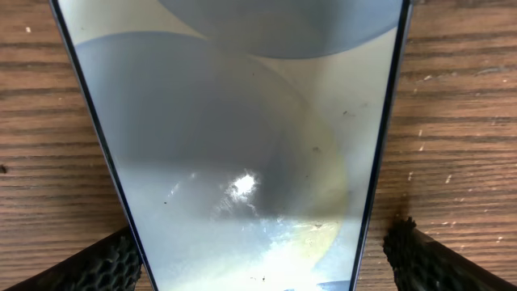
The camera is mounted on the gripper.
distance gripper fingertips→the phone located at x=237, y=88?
approx. 56 mm

